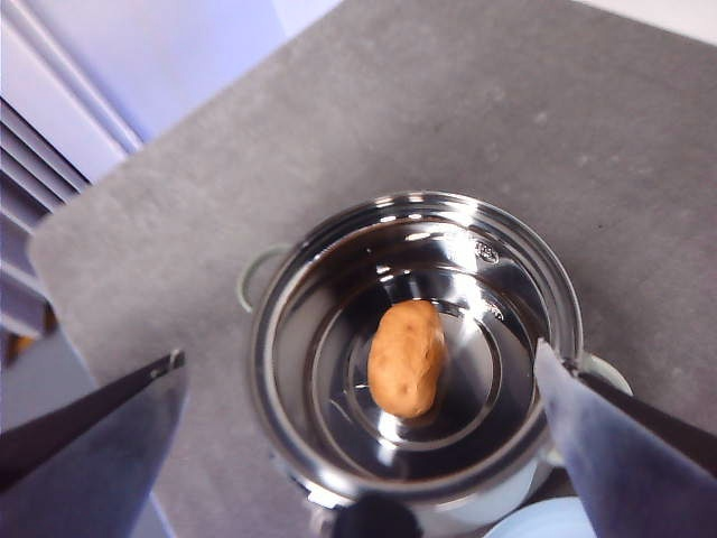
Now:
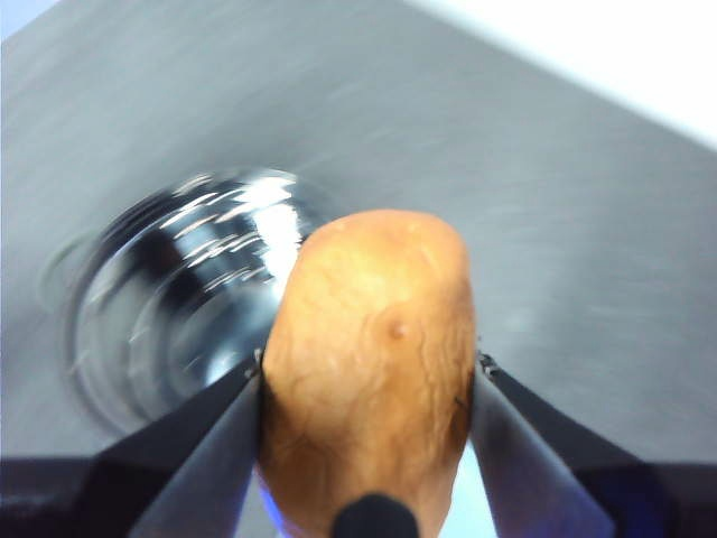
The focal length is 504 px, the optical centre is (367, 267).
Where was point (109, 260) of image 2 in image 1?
[303, 264]
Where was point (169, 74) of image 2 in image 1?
[372, 98]
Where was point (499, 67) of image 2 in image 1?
out of view
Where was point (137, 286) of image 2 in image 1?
[323, 295]
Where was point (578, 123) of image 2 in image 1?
out of view
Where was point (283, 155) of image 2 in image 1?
[478, 176]
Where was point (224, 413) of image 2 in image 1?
on the gripper
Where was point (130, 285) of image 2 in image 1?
[319, 292]
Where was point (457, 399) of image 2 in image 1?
moved
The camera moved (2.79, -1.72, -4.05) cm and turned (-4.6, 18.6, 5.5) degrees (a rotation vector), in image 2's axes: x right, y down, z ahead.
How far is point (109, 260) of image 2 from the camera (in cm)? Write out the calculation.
Same point in image 1: (303, 264)
Lens distortion: small
Without the rotation = (303, 264) rotated by (4.6, -18.6, -5.5) degrees = (121, 236)
Disparity in y = 236 - 260 = -24 px
Pixels from centre = 236 - 267 = -31 px
Depth = (focal length * move down - pixels from centre * move ahead) / disparity = (504 * (-1.72) - (-31) * (-4.05)) / (-24) = (-866.88 - 125.55) / (-24) = -992.43 / (-24) = 41.4 cm
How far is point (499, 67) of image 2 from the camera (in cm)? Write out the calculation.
Same point in image 1: out of view, so can't triangulate
Depth ≈ 67.1 cm
